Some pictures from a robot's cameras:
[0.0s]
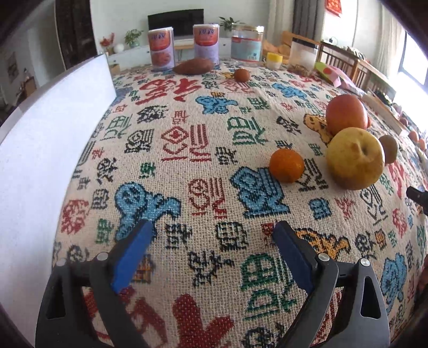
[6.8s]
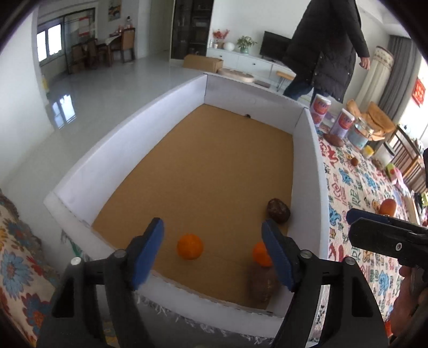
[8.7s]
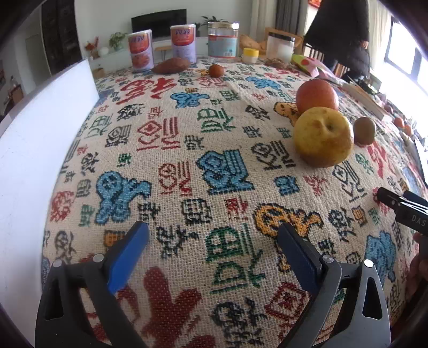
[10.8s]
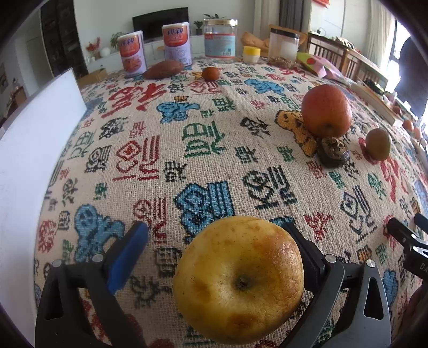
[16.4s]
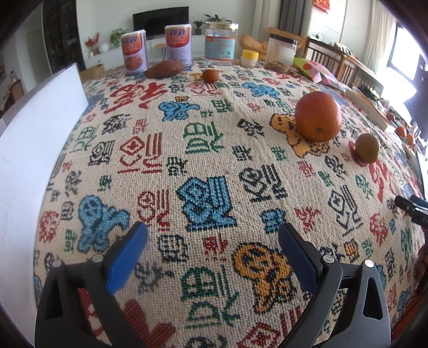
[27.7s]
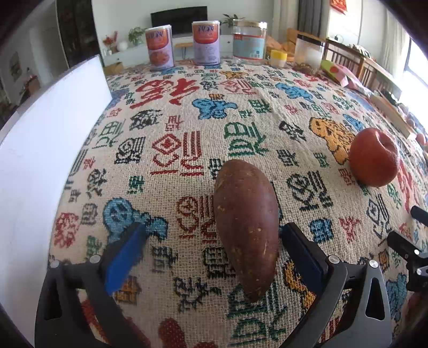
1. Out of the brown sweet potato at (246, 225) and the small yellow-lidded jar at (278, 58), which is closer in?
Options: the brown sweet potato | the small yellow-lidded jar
the brown sweet potato
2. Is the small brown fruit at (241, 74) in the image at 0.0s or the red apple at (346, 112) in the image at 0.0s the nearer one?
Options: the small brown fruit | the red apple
the red apple
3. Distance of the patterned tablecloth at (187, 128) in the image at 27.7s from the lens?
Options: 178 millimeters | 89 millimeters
178 millimeters
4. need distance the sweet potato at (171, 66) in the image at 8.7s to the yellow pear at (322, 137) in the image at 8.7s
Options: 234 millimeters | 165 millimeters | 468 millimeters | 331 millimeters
331 millimeters
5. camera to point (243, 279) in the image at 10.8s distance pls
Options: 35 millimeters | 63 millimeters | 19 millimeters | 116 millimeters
63 millimeters
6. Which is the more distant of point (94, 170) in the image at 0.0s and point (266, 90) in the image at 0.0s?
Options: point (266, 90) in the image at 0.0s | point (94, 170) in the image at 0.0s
point (266, 90) in the image at 0.0s
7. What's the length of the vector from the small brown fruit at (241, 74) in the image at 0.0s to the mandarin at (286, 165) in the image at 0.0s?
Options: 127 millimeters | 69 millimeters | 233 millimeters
233 millimeters
